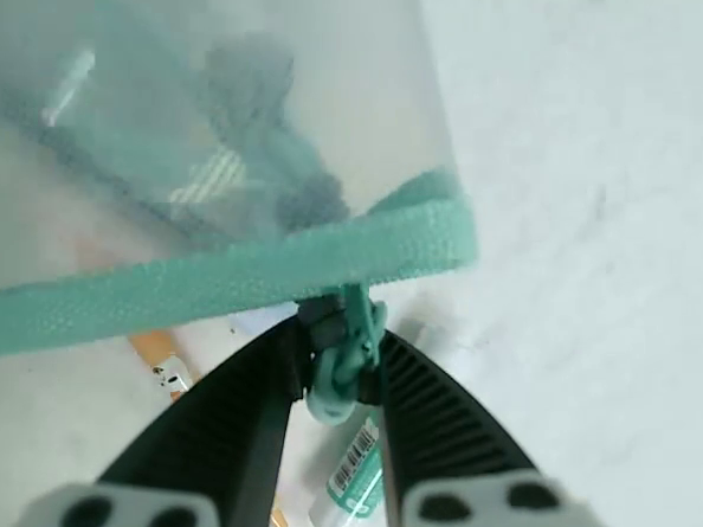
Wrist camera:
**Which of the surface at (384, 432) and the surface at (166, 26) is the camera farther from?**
The surface at (166, 26), it's more distant.

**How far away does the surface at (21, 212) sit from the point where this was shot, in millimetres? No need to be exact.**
157mm or so.

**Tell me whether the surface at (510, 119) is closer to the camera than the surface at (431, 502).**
no

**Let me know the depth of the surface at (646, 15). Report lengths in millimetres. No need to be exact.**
161mm from the camera.

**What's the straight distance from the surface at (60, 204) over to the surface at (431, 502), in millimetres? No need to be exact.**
Estimated: 133mm.

